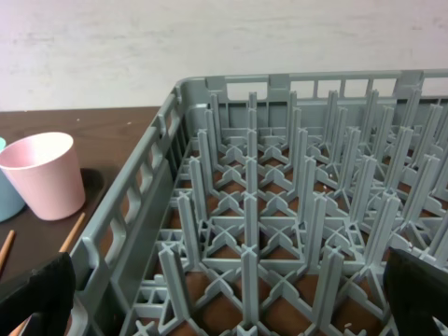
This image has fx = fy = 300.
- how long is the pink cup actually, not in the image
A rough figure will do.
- 10cm
